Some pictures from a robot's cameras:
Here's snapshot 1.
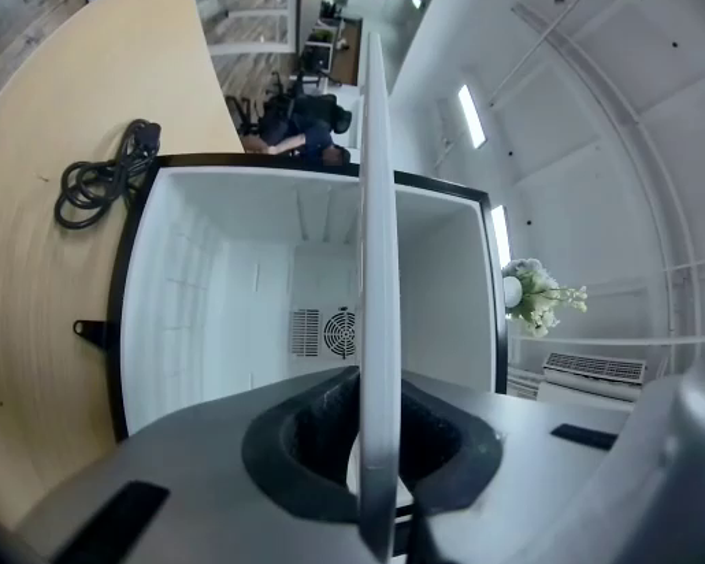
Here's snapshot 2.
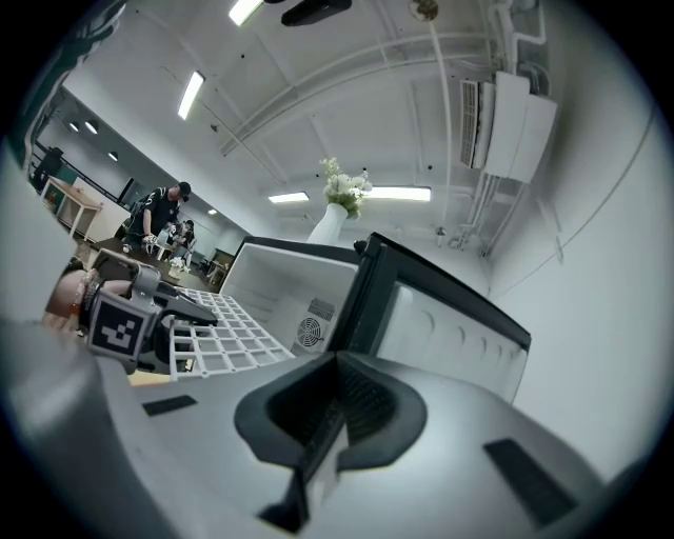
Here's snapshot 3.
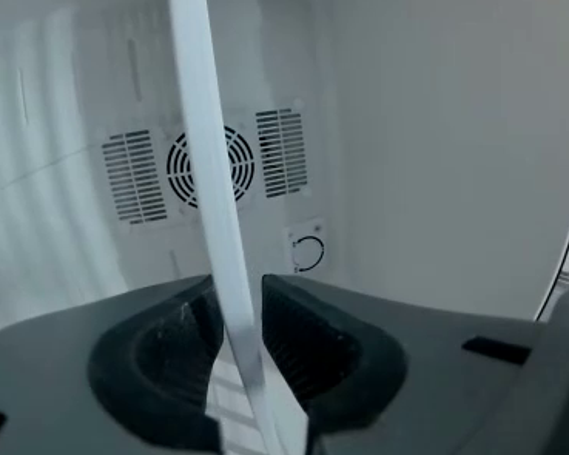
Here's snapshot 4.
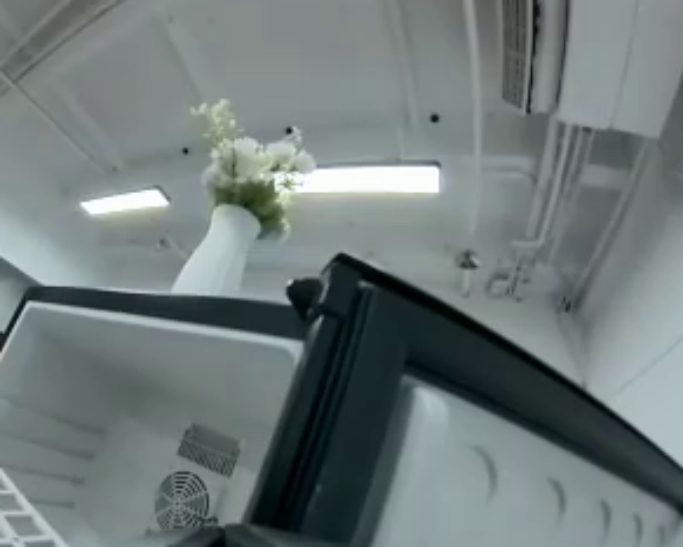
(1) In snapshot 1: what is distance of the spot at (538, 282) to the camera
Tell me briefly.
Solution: Looks like 39.9 cm.
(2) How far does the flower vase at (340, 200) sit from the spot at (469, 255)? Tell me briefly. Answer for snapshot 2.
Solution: About 330.3 cm.
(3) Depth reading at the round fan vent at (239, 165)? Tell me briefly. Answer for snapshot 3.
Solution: Estimated at 20.8 cm.
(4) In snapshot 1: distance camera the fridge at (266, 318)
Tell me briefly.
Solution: It's 37.0 cm away.
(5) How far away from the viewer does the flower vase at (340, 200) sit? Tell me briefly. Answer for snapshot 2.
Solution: It's 51.7 cm away.
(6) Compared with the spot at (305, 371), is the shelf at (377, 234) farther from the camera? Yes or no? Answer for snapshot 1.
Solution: No
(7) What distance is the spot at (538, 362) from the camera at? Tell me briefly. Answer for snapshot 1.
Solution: I'd estimate 178.5 cm.
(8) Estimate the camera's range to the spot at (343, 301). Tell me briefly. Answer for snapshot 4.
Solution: It's 14.3 cm away.
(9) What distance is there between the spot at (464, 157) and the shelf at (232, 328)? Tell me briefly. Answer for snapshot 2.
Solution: Approximately 219.5 cm.
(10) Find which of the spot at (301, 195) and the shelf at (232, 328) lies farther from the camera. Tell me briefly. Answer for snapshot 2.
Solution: Looks like the spot at (301, 195).
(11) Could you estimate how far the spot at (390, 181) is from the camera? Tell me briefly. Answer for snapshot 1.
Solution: Estimated at 9.5 cm.
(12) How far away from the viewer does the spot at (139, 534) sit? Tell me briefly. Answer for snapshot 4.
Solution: Somewhere near 30.9 cm.
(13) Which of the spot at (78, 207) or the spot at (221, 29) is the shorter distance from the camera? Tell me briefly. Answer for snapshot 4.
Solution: The spot at (221, 29) sits closer.
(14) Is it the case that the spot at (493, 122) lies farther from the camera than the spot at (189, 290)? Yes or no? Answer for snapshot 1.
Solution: Yes
